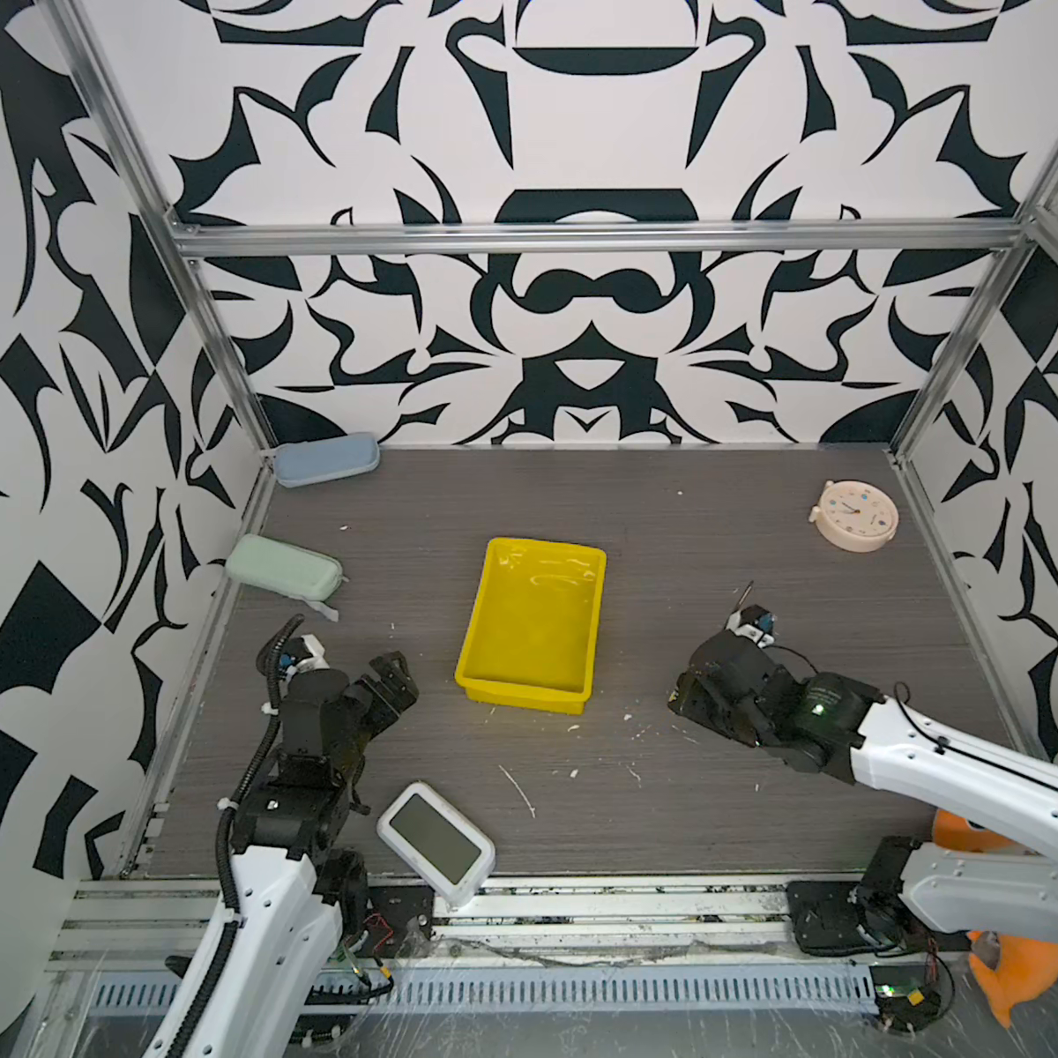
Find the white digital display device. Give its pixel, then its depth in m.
(457, 861), 0.757 m
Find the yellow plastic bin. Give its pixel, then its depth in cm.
(532, 637), 97.3 cm
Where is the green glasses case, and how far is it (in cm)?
(264, 562), 104.1 cm
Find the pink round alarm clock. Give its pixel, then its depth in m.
(853, 517), 1.100 m
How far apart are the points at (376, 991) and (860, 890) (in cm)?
51.9
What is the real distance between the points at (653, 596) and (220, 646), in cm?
67.3
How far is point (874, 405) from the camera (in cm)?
121.1
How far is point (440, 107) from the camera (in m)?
0.84
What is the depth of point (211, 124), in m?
0.86
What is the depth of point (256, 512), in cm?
121.6
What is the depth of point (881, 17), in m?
0.77
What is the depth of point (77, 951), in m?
0.75
